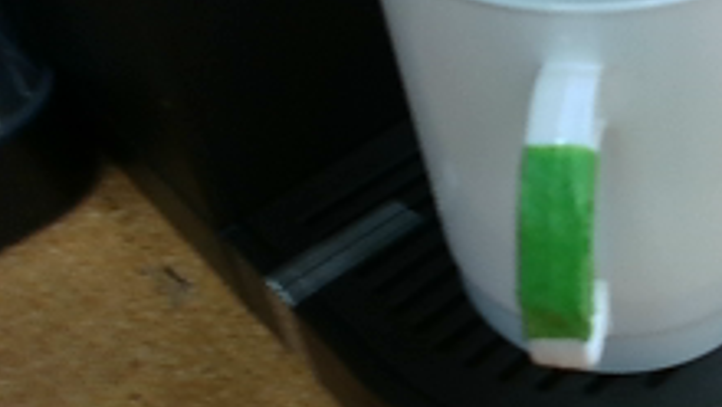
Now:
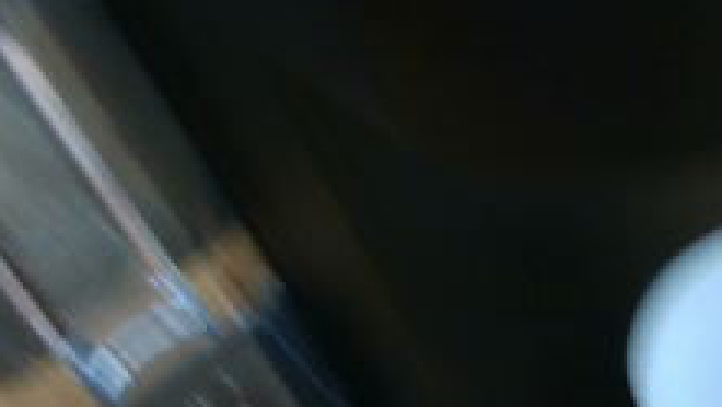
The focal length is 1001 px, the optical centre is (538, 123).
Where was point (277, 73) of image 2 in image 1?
out of view
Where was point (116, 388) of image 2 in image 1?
out of view
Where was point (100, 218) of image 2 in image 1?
out of view
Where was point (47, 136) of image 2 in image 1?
out of view
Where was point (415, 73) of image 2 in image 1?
out of view
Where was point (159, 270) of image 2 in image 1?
out of view
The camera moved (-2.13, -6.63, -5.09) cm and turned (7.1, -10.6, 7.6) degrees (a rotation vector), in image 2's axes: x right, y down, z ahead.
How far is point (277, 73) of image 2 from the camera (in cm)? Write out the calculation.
Match in image 1: out of view, so can't triangulate
Depth ≈ 17.2 cm
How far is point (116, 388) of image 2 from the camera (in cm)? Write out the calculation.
Match in image 1: out of view, so can't triangulate
Depth ≈ 20.4 cm
